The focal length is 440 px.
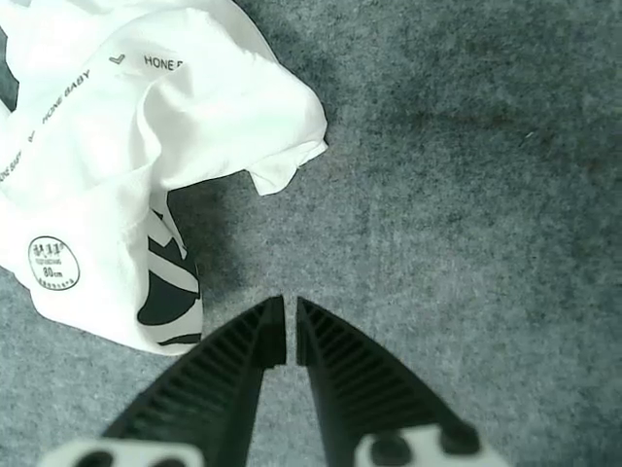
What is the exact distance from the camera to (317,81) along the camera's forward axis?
21.1 cm

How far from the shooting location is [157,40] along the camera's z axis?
0.171 meters

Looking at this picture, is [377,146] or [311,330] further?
[377,146]

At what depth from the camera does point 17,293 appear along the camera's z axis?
254 millimetres

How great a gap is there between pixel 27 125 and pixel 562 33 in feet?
0.756

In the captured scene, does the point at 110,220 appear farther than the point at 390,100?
No

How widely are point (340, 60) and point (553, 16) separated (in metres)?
0.095

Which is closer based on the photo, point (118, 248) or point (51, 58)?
point (118, 248)

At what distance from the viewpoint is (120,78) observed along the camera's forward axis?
0.160 metres

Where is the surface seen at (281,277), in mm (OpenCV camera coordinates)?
(-14, 23, 231)

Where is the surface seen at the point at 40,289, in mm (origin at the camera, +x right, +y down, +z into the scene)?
(-107, 22, 176)

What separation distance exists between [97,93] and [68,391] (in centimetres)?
18.9

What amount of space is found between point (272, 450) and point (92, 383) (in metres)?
0.112

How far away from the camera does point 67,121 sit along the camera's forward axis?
0.533ft

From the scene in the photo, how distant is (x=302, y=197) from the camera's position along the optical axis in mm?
222

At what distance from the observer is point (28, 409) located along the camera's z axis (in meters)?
0.267

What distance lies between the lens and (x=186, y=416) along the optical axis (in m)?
0.081

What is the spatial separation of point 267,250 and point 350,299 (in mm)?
50

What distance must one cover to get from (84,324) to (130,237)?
0.141ft

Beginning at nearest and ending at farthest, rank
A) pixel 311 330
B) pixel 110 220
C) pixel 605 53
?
pixel 311 330
pixel 110 220
pixel 605 53

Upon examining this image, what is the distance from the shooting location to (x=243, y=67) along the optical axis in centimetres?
17.5

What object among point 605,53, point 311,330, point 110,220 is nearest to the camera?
point 311,330

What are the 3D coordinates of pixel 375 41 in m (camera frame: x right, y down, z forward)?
(0.031, -0.089, 0.204)
